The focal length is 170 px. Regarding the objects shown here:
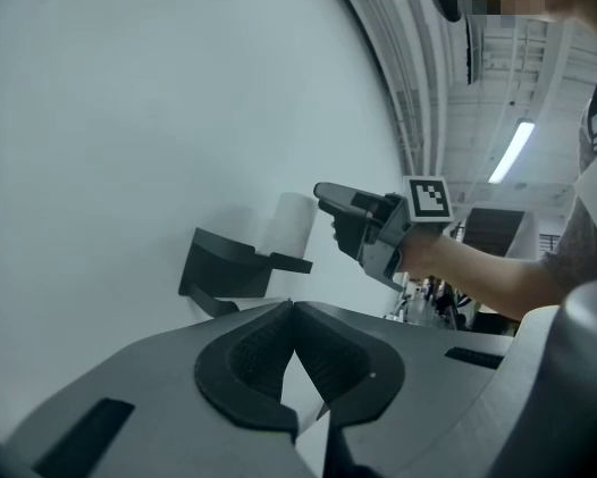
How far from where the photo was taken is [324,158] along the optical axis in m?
0.434

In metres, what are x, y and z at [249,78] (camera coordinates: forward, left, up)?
(0.212, 0.082, 0.272)

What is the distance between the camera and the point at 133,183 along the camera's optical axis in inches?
5.22

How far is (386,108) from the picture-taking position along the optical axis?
1161 millimetres

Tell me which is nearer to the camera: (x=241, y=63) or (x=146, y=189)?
(x=146, y=189)

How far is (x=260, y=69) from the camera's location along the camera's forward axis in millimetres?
223

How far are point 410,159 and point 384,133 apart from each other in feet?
3.422

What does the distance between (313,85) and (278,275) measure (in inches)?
19.41

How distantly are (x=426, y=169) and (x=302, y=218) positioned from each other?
2.553m

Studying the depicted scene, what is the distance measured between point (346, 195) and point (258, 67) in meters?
0.289

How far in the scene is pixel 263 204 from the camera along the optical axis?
0.294 meters

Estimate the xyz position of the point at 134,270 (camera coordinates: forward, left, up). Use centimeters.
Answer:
(14.8, 18.6, -4.2)

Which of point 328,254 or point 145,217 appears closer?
point 145,217

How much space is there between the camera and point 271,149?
0.285 m

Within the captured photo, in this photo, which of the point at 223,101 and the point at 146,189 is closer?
the point at 146,189

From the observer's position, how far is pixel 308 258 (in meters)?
0.437

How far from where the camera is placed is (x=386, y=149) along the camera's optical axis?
112.4 centimetres
